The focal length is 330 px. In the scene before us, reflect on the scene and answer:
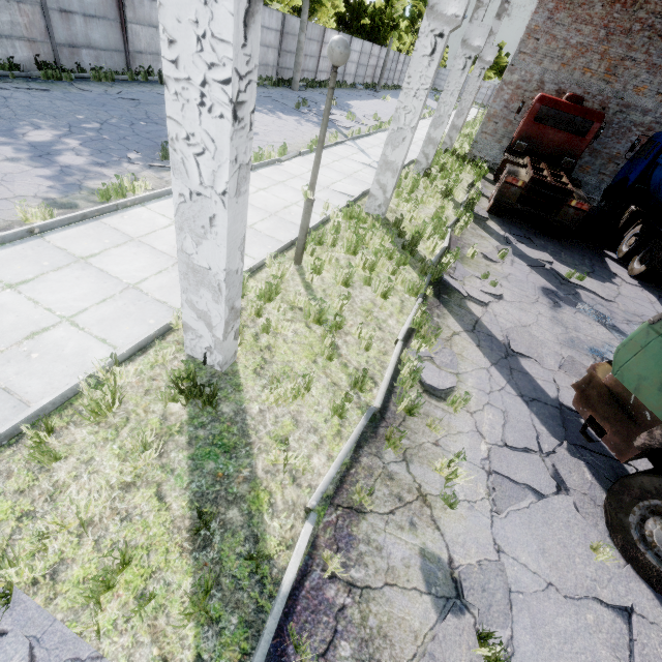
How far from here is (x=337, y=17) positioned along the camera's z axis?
36.8 meters

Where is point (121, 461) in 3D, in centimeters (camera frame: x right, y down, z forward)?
(-203, 127, 321)

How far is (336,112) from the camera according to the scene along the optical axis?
20.4 m

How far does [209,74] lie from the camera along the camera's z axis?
229 cm

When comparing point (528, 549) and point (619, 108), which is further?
point (619, 108)

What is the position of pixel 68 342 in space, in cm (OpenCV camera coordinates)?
(-320, 15, 404)

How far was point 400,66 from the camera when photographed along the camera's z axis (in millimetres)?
45688

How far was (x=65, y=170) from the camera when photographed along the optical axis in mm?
7164

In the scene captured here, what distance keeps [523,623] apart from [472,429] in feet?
6.61

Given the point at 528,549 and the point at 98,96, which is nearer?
the point at 528,549

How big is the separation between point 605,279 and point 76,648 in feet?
43.6

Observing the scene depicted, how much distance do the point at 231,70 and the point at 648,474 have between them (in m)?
5.31

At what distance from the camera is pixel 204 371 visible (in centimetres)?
420

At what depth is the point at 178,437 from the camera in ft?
11.5

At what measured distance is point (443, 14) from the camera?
264 inches

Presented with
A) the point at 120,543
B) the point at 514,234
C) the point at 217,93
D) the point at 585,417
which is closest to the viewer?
the point at 217,93

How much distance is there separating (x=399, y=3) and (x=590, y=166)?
39.2 m

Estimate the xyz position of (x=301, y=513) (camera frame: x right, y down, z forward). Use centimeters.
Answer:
(-29, 179, 325)

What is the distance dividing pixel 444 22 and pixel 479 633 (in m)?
9.79

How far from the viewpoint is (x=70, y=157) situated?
7.65 metres

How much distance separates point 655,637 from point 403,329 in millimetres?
4241

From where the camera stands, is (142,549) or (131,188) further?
(131,188)

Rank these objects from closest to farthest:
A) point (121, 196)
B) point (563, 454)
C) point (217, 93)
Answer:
point (217, 93) < point (563, 454) < point (121, 196)
